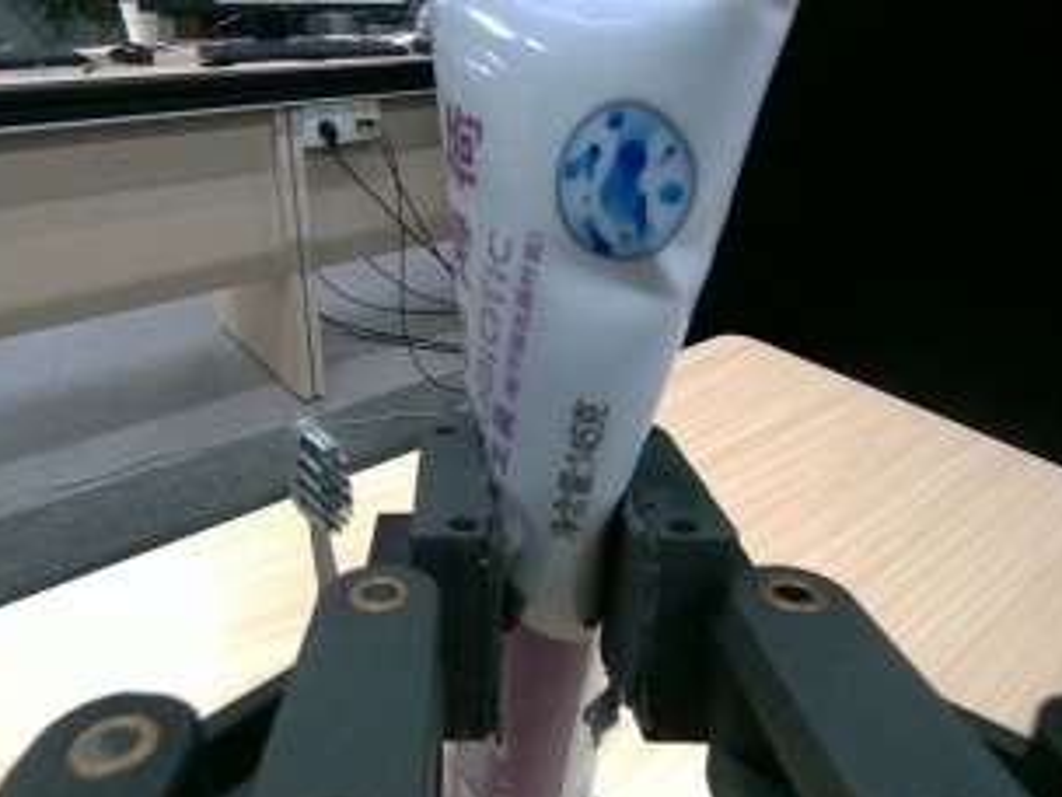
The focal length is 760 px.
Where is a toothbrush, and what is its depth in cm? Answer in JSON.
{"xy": [323, 494], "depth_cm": 19.6}
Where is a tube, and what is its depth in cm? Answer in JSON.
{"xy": [599, 92], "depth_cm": 6.0}
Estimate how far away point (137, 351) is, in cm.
206.7
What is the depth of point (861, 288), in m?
1.161
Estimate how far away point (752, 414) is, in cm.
56.4
